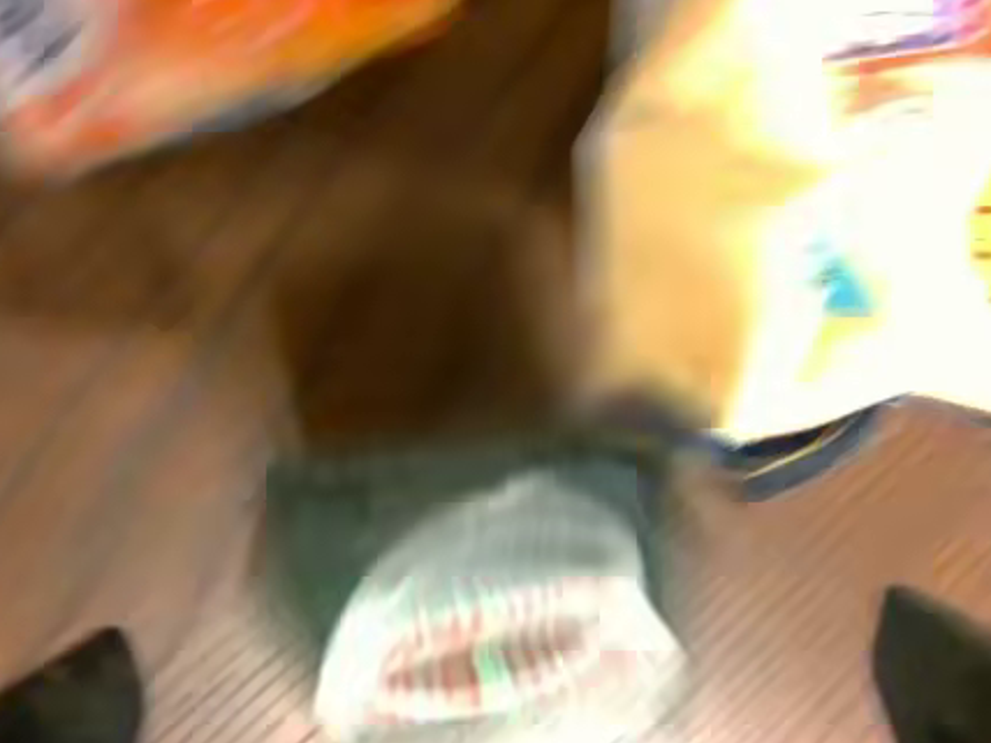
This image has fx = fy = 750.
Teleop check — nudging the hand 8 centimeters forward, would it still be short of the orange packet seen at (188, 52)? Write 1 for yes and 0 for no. 0
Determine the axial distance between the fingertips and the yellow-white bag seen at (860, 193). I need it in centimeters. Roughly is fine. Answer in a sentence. The remaining forward travel before the fingers are even with the yellow-white bag seen at (860, 193) is 5 centimeters.
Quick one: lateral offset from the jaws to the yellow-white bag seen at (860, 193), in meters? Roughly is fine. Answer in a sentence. The side-to-side move that centers the gripper on the yellow-white bag seen at (860, 193) is 0.06 meters to the right.
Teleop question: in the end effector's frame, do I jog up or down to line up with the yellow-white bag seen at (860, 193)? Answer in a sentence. For pointing at the yellow-white bag seen at (860, 193), the required vertical shift in the end effector's frame is up.
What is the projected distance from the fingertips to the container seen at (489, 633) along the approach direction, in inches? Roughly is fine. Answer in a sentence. In the pointing direction, the distance still to close between the jaws and the container seen at (489, 633) is 1 inch.
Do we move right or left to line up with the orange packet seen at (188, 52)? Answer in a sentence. Aligning the TCP with the orange packet seen at (188, 52) requires a shift to the left.
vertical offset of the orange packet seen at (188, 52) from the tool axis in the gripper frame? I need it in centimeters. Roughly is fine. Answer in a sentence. The gripper's vertical error to the orange packet seen at (188, 52), expressed in its own frame, is 7 centimeters up.
